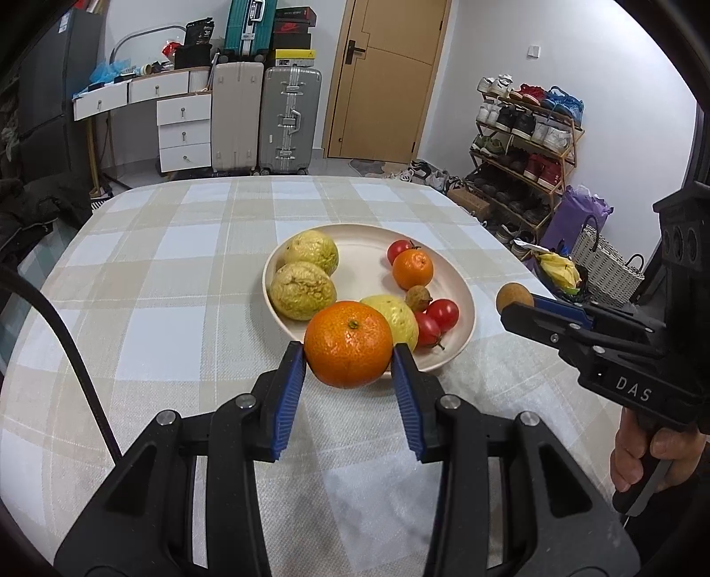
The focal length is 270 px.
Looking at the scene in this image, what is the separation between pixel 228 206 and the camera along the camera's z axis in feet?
1.465

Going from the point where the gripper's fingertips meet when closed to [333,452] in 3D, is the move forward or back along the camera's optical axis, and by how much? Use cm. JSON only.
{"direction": "forward", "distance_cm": 5.0}

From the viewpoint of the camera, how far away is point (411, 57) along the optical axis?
6.721 feet

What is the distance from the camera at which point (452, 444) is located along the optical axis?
0.197 ft

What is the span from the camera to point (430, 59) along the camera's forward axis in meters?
2.086

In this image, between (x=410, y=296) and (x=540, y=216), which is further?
(x=540, y=216)

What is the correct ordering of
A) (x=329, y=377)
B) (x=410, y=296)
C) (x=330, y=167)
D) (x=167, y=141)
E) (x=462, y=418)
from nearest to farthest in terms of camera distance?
(x=462, y=418) < (x=329, y=377) < (x=410, y=296) < (x=167, y=141) < (x=330, y=167)

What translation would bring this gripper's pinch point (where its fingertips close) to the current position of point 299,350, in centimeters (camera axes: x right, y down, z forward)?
(-2.2, -0.2, -0.9)

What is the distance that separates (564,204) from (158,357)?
1.912 meters

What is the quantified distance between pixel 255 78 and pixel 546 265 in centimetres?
201.7

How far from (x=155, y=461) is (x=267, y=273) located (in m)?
0.243

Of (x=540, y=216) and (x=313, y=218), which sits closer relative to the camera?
(x=313, y=218)

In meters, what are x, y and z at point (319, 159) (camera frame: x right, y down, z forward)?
(-0.283, -1.180, 2.522)

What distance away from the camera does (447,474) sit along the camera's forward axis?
5.1 cm

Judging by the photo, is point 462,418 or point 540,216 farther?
point 540,216

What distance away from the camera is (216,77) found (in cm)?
133.8

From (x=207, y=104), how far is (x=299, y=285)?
1981mm

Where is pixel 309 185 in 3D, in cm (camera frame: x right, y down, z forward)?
(-8.4, -20.0, 56.1)

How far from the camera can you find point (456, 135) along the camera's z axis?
7.642 ft

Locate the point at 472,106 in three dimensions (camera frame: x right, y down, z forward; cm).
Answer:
(119.2, -164.5, 203.8)

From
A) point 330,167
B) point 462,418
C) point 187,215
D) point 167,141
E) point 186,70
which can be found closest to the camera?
point 462,418

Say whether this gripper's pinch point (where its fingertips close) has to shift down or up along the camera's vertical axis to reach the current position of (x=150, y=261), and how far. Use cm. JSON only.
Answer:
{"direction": "up", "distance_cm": 5.8}

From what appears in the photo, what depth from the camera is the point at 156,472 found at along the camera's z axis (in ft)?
0.138

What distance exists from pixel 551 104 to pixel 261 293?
6.810ft

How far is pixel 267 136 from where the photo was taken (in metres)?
1.743

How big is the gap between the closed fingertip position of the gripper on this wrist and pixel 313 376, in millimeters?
119

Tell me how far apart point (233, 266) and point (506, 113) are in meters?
2.041
